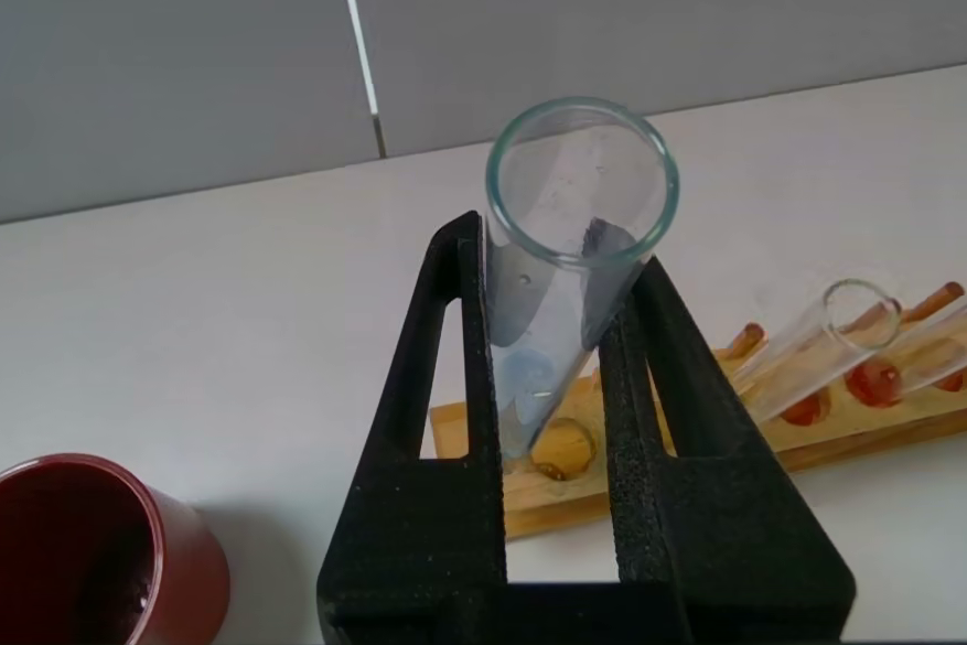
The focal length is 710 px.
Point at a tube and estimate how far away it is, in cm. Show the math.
Location: (841, 331)
Endpoints: (798, 318), (835, 376)
Size in pixels = √((835 − 798)² + (376 − 318)²) = 69 px
Physical size ≈ 1.7 cm
Depth = focal length × physical size / size in pixels = 710 × 1.7 / 69 = 17.5 cm
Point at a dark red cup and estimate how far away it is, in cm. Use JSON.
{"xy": [72, 559], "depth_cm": 29.5}
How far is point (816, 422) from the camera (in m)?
0.259
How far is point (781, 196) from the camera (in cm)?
40.9
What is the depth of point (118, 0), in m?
0.291
